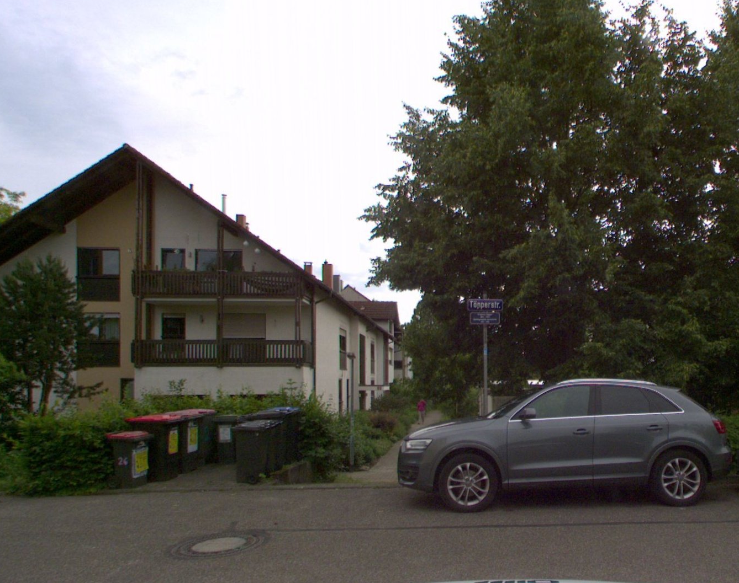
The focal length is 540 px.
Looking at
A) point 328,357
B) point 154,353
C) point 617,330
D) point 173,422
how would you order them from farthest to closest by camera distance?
point 328,357
point 154,353
point 173,422
point 617,330

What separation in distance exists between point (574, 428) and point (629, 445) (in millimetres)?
736

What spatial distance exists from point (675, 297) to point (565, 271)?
3908mm

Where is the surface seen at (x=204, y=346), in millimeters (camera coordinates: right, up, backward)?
(-6635, -2492, -25408)

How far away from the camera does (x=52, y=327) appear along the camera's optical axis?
65.4ft

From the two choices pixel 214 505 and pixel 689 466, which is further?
pixel 214 505

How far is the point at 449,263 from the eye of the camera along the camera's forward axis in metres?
10.8

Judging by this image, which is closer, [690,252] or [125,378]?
[690,252]

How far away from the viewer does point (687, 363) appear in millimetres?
9631

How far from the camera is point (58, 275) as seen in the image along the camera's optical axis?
2029 centimetres

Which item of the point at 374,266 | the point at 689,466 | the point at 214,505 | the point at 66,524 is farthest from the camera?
the point at 374,266

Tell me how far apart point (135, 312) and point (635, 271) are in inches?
852

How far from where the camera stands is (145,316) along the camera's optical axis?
85.3 ft

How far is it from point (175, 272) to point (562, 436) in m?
21.2

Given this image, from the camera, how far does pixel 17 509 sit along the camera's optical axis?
7899mm

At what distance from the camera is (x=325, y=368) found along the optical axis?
88.1ft

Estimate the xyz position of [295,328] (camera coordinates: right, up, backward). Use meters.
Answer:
(-2.91, -1.67, -25.07)

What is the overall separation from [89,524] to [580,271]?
7.61m

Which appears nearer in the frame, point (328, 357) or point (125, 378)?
point (125, 378)

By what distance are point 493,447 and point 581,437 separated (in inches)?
42.3

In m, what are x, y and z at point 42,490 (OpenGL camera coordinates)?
(-4.68, -2.99, -9.12)

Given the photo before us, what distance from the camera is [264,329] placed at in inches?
996

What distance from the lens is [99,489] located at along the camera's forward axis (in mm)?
9153
